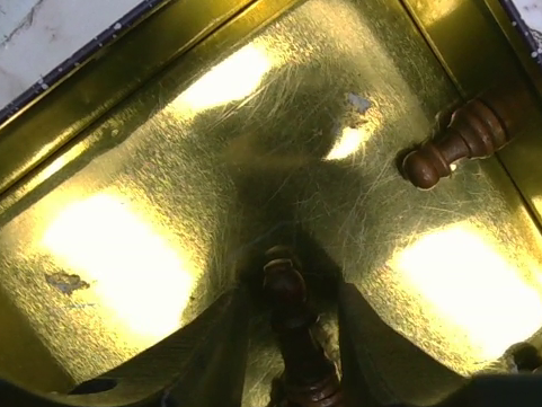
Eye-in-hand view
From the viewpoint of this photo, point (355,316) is 11.1 centimeters away.
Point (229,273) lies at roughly 15.2 centimeters from the camera.
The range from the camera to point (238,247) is 15.1 centimeters.
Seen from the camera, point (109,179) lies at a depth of 14.8 centimeters.
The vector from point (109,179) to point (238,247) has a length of 4.2 centimeters.
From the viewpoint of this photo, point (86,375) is 15.7 centimeters away.
